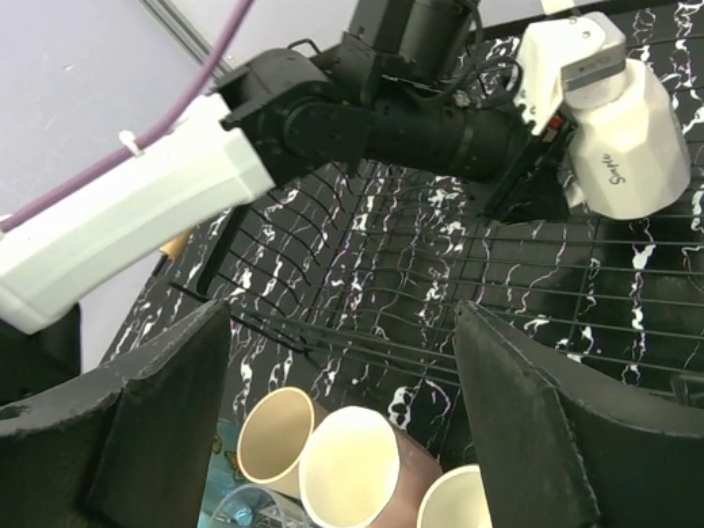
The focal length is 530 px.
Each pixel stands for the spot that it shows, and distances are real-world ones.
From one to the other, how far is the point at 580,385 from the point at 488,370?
0.028m

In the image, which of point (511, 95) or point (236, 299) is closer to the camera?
point (511, 95)

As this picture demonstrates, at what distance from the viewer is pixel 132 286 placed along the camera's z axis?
0.872 meters

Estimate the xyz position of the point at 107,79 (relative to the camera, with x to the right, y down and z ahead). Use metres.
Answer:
(-0.397, -0.300, 0.838)

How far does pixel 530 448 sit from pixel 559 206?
1.195 feet

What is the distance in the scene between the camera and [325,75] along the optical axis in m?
0.336

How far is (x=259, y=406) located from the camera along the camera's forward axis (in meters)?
0.456

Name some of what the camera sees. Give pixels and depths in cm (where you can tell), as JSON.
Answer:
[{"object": "mug", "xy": [623, 145], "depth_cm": 36.4}, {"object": "rack wires", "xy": [555, 280]}]

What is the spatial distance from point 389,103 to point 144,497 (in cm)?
28.9

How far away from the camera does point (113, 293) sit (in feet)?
2.799

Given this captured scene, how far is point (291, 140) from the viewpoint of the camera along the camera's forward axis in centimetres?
30.9

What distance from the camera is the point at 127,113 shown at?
86.9 cm

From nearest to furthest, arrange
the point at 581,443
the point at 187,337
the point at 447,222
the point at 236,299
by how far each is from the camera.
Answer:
1. the point at 581,443
2. the point at 187,337
3. the point at 447,222
4. the point at 236,299

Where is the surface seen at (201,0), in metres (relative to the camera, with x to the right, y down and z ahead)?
(-0.253, -0.441, 0.863)

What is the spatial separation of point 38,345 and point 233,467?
0.790 ft

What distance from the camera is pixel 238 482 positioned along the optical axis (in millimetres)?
507

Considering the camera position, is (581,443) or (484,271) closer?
(581,443)

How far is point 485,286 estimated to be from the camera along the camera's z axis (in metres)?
0.523
